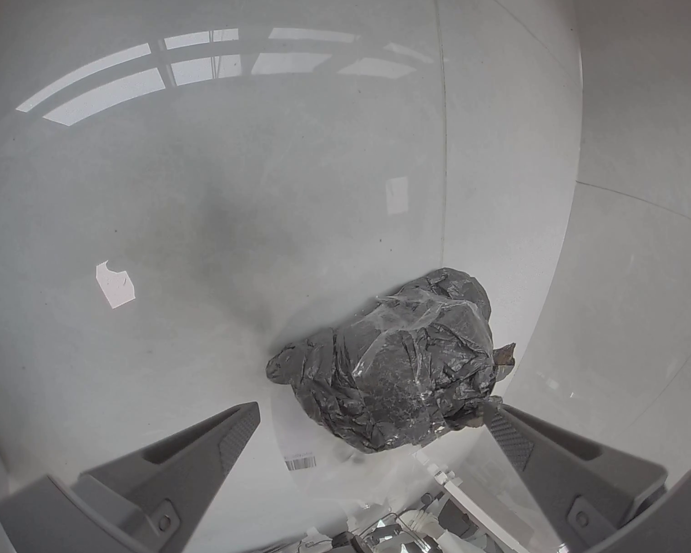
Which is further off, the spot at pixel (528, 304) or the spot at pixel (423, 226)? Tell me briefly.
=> The farther one is the spot at pixel (528, 304).
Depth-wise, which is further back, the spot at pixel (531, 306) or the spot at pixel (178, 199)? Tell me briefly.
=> I think the spot at pixel (531, 306).
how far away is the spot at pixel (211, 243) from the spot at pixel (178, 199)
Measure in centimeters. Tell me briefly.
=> About 2.3 centimetres.
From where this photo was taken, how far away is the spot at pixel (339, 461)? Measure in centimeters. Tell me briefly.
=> Somewhere near 23.8 centimetres.
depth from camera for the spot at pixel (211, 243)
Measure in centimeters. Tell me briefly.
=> 9.6 centimetres or so.
